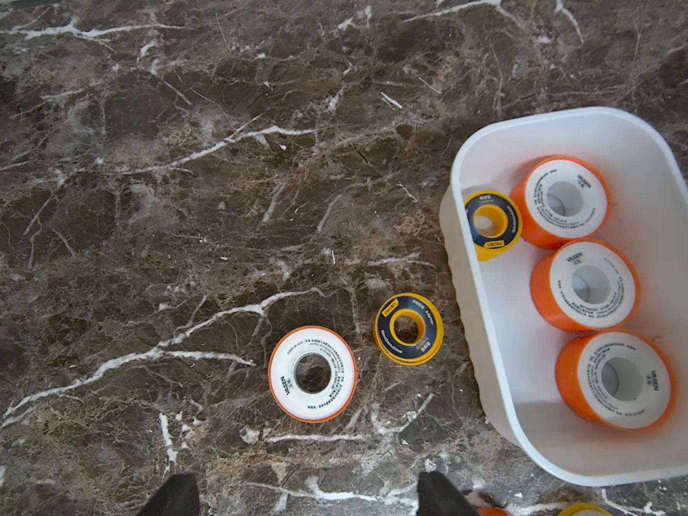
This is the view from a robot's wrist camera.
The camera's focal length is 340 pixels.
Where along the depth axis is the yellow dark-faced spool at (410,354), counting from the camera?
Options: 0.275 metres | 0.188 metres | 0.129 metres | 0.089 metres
0.275 metres
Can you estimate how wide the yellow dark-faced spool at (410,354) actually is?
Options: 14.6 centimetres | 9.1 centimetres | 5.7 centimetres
5.7 centimetres
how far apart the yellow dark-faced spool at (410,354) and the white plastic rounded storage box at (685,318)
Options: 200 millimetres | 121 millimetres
200 millimetres
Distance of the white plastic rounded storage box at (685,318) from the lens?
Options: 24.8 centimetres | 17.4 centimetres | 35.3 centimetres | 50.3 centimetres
24.8 centimetres
